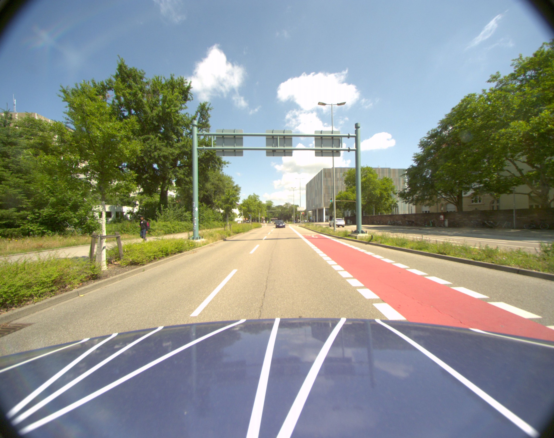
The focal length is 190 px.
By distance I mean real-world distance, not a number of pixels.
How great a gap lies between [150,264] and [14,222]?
1139cm

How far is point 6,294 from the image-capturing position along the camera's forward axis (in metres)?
3.37

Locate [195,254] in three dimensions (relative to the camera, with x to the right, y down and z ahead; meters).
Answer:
(-4.24, 1.69, 10.04)

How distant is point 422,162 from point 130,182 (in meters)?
35.3

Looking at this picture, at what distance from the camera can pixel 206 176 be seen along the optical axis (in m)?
27.2

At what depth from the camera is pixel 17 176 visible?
39.7ft

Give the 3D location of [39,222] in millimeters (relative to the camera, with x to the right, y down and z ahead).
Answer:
(-14404, 61, 11754)

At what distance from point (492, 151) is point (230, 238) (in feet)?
85.6

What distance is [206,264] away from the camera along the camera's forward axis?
763 centimetres

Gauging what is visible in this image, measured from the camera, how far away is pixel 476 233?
20023mm

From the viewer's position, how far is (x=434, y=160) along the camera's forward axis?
88.8ft

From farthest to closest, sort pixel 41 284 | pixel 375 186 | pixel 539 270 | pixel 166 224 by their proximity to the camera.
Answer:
pixel 375 186
pixel 166 224
pixel 539 270
pixel 41 284

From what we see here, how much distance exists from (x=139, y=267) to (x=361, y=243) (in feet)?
34.2

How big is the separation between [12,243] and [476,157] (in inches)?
1419

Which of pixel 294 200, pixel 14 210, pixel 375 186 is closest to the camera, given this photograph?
pixel 14 210

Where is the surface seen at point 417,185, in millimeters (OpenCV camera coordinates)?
(21232, -5502, 29699)

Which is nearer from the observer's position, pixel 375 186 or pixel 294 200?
pixel 375 186

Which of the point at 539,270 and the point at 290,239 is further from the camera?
the point at 290,239

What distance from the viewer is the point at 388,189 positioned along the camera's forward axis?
47631 millimetres

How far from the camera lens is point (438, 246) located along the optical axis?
8.68 m

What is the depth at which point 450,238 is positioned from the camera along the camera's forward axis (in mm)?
16133

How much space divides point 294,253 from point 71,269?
7454mm

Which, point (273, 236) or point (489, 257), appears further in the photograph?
point (273, 236)
